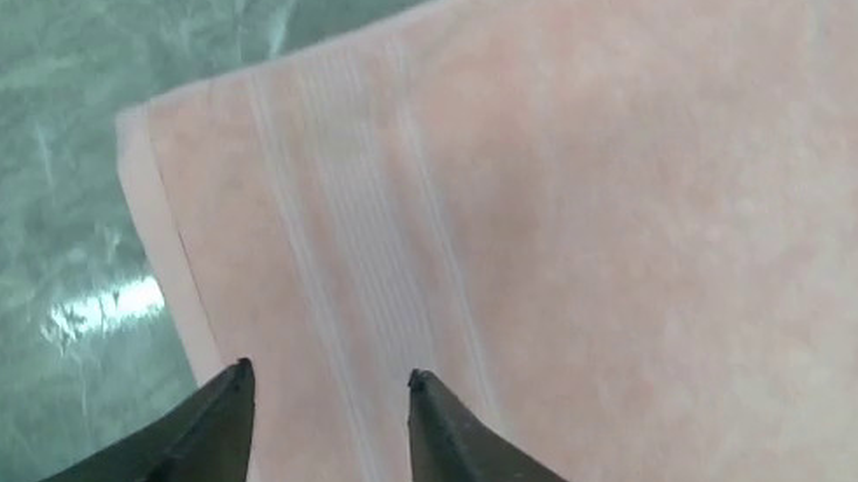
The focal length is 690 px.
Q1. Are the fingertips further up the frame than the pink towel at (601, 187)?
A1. no

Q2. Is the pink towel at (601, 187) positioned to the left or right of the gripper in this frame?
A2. right

